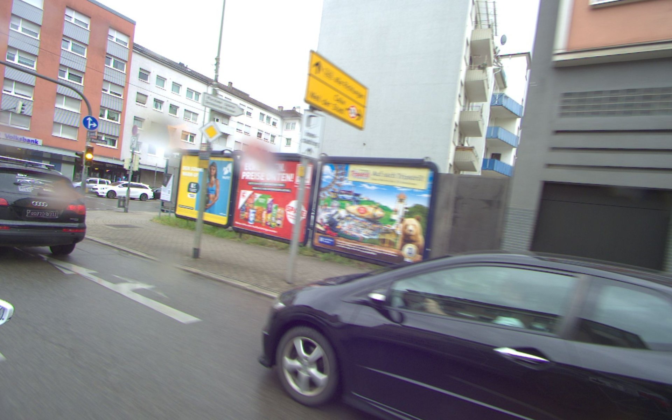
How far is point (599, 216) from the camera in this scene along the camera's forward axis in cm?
720

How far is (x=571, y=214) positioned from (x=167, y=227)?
14260 millimetres

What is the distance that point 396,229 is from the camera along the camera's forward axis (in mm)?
9317

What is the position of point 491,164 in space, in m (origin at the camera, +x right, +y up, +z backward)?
(13.67, 4.68, -30.68)

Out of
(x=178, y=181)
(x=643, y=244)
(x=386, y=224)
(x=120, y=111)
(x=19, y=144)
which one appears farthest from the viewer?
(x=120, y=111)

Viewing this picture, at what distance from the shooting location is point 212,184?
1392 cm

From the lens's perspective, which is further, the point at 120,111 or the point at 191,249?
the point at 120,111

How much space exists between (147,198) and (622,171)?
32.1 metres

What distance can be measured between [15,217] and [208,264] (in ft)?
11.6

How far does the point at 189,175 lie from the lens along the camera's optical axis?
585 inches

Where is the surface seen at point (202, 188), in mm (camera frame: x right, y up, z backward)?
(-5574, 1229, -14281)

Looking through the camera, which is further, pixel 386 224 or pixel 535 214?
pixel 386 224

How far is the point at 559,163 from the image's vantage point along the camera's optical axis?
7341 millimetres

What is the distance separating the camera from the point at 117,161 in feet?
127

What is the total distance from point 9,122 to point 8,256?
3596 cm

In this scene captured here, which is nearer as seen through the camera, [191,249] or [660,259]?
[660,259]

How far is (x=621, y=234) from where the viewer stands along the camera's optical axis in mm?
6988

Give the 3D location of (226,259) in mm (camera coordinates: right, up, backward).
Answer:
(-2908, -1014, -9028)

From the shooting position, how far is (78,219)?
6533 millimetres

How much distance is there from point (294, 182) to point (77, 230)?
625cm

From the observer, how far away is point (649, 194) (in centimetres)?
678

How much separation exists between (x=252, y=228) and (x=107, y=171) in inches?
1672

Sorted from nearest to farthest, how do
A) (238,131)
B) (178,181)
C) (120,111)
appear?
1. (178,181)
2. (120,111)
3. (238,131)
